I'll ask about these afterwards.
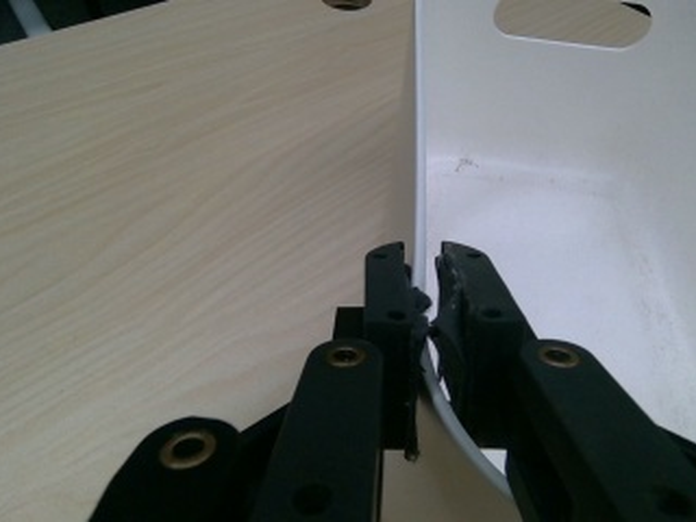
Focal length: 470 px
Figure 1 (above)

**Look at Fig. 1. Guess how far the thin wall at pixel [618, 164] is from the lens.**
29.3 cm

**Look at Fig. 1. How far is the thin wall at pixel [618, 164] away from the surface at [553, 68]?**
7.6 cm

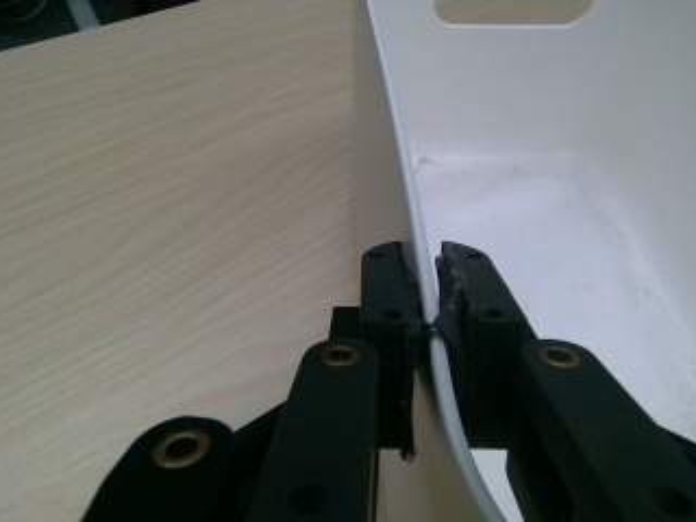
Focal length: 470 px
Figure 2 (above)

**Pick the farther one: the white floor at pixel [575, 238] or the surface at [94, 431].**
the white floor at pixel [575, 238]

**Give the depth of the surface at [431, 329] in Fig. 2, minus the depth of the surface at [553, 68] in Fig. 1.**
-18.9 cm

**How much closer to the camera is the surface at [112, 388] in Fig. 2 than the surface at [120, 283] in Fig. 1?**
3.9 cm

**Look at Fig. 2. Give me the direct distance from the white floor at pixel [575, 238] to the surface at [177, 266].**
23.4 cm

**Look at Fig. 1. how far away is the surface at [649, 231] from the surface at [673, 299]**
4.4 cm

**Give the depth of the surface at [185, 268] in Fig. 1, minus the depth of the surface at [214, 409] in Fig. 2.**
5.2 cm

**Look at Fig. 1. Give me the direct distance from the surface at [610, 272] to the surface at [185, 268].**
24.2 cm

